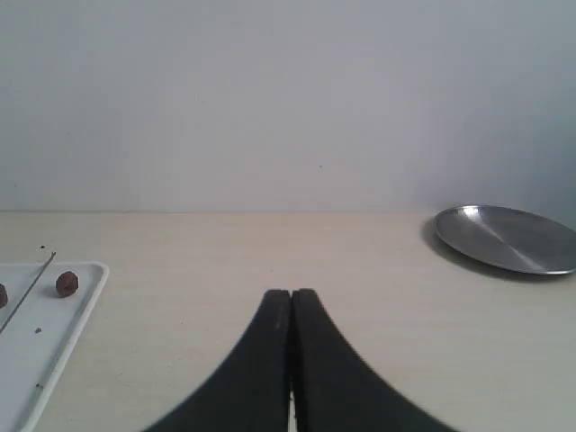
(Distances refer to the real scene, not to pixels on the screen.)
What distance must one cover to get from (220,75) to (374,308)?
346mm

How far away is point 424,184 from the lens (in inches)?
26.46

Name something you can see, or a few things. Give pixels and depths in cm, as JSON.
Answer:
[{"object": "tray", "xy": [54, 346], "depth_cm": 39.9}, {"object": "round metal plate", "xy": [506, 237], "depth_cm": 62.9}]

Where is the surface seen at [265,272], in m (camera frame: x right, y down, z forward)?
(-0.026, 0.088, 0.527)

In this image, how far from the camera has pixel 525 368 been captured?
1.318 ft

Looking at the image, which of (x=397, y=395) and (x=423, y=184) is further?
(x=423, y=184)

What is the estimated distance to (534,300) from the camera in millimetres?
498

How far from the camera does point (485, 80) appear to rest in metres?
0.60

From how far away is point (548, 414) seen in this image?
35.6 centimetres

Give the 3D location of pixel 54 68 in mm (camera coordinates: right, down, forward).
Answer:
(-291, -162, 561)

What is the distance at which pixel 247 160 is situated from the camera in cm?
63.5

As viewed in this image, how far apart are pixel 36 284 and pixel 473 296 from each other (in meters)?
0.48

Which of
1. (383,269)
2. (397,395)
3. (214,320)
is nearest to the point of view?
(397,395)

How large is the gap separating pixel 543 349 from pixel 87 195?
1.945 feet

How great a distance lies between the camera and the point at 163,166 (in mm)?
631

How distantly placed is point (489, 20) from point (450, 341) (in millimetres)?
401

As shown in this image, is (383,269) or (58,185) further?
(58,185)

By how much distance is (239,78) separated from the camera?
0.58m
